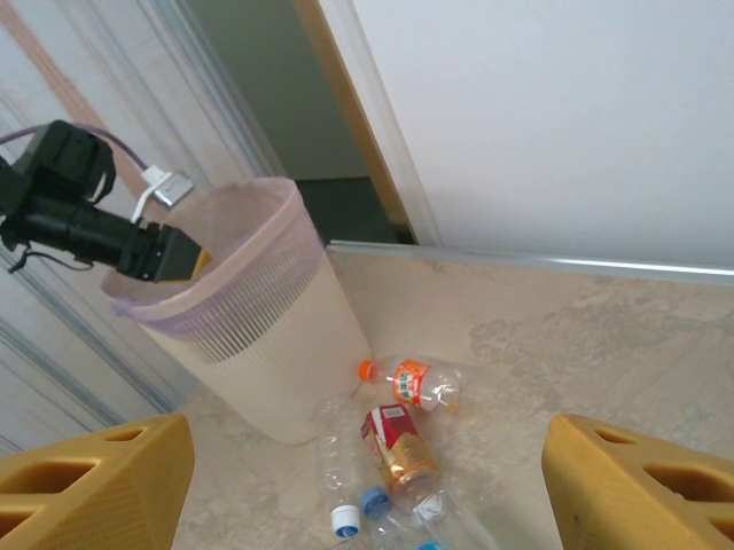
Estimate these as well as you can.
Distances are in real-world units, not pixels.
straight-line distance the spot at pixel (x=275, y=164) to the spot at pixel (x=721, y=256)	80.8 centimetres.
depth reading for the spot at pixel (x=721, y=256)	63.3 centimetres.
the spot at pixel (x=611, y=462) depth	7.0 centimetres.
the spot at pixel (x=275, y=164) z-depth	98.0 centimetres.
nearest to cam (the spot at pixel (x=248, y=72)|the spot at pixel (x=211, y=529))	The spot at pixel (x=211, y=529).
